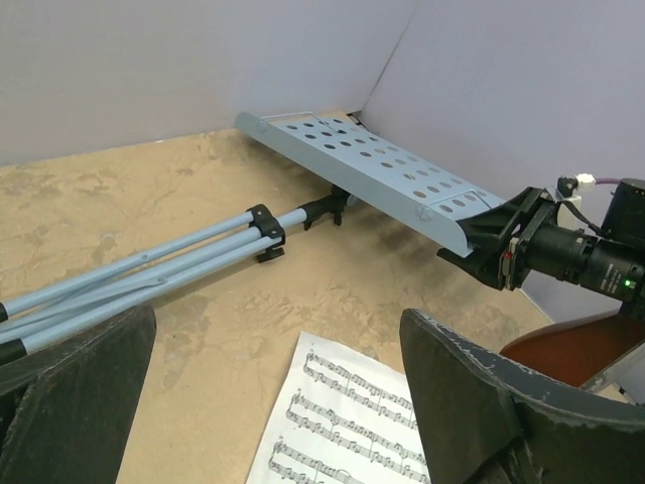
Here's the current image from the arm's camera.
The distance between the lens and the spot at pixel (220, 253) is 49 centimeters.
Seen from the camera, the spot at pixel (156, 29) lies at a depth of 51 centimeters.
Measured in 3D, the distance from the spot at pixel (27, 276) to the spot at pixel (156, 29) is 32 centimeters.
Along the camera's viewing axis, the spot at pixel (27, 276) is 43 centimeters out.
